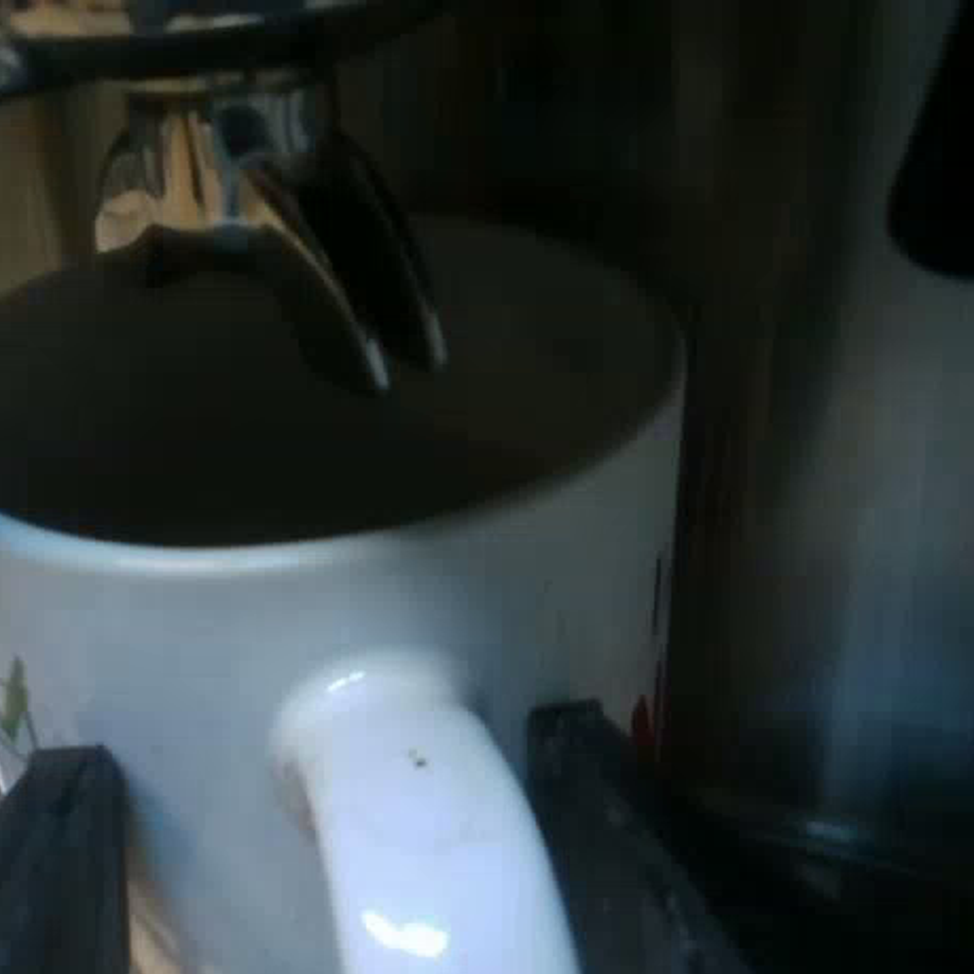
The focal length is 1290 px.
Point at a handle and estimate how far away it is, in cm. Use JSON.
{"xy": [437, 890], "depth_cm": 9.0}
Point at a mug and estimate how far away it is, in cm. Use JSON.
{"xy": [214, 636], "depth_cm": 11.0}
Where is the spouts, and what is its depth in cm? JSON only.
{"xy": [352, 276], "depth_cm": 12.0}
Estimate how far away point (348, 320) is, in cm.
12.0
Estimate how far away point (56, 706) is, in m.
0.123
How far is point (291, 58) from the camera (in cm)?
10.2
